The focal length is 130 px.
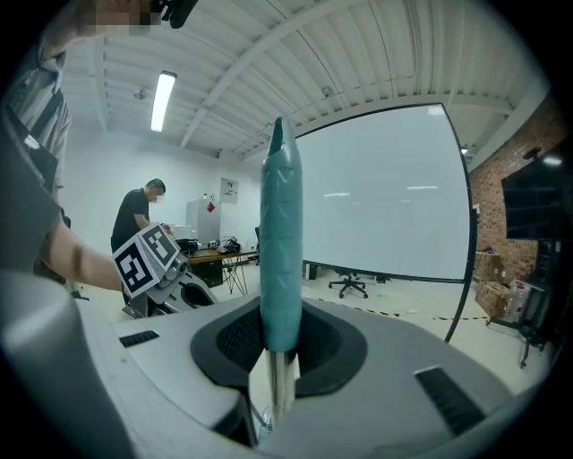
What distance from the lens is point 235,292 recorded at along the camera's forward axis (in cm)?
190.7

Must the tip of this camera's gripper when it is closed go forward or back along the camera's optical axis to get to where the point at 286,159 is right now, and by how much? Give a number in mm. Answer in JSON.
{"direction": "back", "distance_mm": 34}

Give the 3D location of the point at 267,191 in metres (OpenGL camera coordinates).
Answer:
(-0.008, 0.020, -0.074)

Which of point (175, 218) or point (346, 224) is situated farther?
point (175, 218)

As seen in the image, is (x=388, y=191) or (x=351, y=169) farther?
(x=351, y=169)

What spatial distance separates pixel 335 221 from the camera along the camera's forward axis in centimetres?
70.0

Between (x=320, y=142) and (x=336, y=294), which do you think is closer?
(x=320, y=142)

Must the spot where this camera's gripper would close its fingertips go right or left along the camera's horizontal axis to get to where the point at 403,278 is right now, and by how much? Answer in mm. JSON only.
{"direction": "right", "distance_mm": 563}

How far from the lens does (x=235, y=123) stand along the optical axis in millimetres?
1846

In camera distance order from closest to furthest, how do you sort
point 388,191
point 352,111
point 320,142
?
point 388,191 < point 320,142 < point 352,111

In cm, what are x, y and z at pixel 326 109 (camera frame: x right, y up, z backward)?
(69.8, 184.5, -167.4)

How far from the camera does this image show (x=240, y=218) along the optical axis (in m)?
3.351

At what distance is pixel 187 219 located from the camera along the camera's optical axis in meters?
2.392

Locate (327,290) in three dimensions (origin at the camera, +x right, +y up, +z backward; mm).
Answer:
(744, -1027, -2044)

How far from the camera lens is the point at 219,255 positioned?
4.120 ft

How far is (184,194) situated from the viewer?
7.923 ft

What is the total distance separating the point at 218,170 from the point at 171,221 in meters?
1.515

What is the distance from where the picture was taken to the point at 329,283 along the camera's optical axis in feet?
7.102

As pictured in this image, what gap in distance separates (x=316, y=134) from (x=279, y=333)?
98.2 centimetres

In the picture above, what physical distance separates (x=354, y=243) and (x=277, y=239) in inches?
26.58

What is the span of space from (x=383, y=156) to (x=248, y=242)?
3.421m

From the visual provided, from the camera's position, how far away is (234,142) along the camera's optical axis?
2.630 meters

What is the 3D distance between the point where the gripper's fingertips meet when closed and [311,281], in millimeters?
2571

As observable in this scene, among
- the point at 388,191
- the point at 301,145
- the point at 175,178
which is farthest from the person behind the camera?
the point at 175,178

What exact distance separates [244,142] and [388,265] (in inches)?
129.70

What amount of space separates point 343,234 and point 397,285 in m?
2.389

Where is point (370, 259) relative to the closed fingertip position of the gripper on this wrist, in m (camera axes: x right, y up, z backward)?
(0.436, -0.103, -0.474)
